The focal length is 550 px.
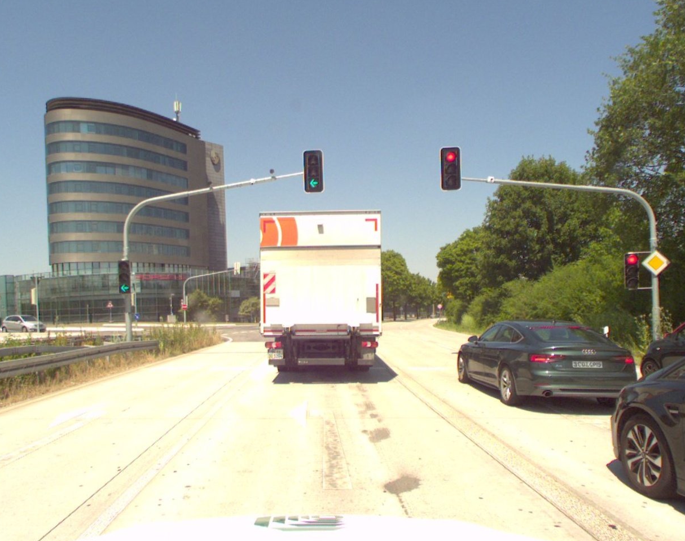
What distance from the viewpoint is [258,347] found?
24.3 metres

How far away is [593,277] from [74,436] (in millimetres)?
27314

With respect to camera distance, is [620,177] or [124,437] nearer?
[124,437]

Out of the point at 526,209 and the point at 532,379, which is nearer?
the point at 532,379

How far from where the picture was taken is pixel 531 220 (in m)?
43.7

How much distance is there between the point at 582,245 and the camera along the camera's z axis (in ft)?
138

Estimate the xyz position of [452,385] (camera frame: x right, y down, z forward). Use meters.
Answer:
(2.22, 2.37, 11.45)

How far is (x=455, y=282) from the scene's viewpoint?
6482cm

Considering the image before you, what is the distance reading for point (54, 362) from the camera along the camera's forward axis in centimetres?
1148

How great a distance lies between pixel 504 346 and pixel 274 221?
5.15 metres

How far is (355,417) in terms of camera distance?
7.77 m

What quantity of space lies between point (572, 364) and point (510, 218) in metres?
37.1

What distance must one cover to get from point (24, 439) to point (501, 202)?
139ft

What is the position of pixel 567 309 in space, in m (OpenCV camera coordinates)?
(11.59, 2.08, 29.74)

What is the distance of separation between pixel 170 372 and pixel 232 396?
16.2 feet

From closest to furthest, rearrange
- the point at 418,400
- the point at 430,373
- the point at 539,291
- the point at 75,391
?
the point at 418,400 < the point at 75,391 < the point at 430,373 < the point at 539,291

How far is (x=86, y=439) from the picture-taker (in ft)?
20.8

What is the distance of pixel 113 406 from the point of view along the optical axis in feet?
28.6

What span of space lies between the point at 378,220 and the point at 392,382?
11.2 ft

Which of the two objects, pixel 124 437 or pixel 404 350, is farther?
pixel 404 350

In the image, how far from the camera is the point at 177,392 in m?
10.4

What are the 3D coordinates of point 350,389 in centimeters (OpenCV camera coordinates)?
(12, 233, 1073)

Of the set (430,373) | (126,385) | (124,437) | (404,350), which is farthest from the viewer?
(404,350)
